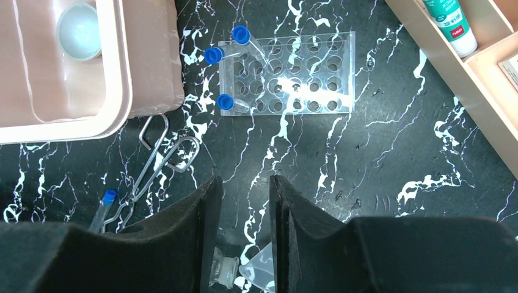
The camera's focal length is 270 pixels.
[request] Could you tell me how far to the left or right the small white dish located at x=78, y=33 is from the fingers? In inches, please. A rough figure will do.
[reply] From here, 8 inches left.
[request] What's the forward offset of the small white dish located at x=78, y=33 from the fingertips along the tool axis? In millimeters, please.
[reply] Close to 228 millimeters.
